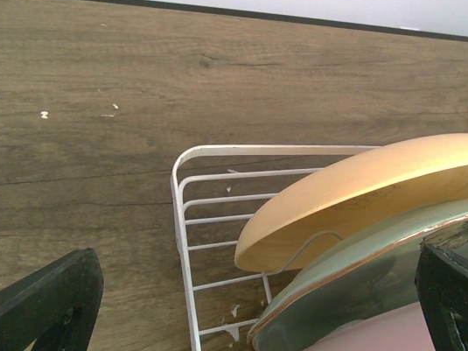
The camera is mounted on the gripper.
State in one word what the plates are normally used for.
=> Eating
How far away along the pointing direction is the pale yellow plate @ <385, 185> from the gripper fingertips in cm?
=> 5.3 cm.
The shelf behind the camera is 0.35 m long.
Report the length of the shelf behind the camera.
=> The shelf behind the camera is 0.35 m long.
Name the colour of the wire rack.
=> White
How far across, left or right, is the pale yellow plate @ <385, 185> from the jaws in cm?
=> Right by 5.4 cm.
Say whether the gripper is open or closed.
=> The gripper is open.
